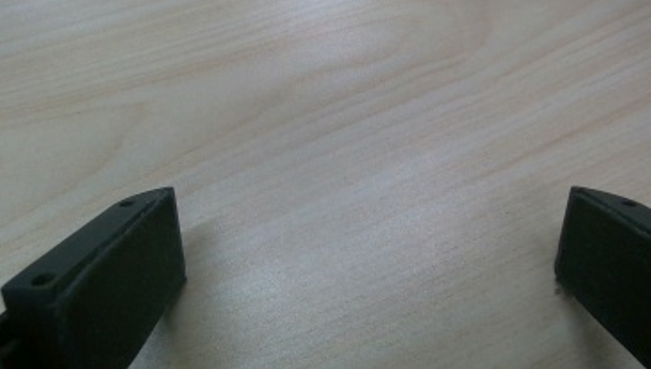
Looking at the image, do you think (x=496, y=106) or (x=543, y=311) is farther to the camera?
(x=496, y=106)

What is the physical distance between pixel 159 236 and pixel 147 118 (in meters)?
0.072

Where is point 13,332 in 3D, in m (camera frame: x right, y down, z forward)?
(-0.039, 0.019, 0.049)

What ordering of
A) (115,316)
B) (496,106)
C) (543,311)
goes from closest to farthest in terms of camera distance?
(115,316) → (543,311) → (496,106)

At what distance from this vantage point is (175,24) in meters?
0.149

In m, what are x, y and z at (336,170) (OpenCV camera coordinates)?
(0.003, -0.005, 0.123)

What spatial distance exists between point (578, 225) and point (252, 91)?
0.345 feet

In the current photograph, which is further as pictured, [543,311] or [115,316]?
[543,311]

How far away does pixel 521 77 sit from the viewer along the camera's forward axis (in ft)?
0.447

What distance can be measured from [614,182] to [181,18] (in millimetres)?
163

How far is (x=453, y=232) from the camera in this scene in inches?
4.43

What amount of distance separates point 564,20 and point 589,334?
11.7 centimetres

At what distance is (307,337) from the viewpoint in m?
0.101

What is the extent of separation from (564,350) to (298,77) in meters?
0.115

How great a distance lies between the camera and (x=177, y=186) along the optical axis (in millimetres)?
121

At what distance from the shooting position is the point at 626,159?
121mm

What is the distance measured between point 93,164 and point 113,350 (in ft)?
0.268

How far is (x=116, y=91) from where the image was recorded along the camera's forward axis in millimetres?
136

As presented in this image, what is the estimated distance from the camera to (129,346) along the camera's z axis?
0.065 m

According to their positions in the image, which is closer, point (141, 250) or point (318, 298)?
point (141, 250)

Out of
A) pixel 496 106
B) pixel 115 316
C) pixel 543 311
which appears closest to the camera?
pixel 115 316

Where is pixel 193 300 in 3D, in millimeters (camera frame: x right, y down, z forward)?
(-36, 32, 106)

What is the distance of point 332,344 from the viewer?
0.100m
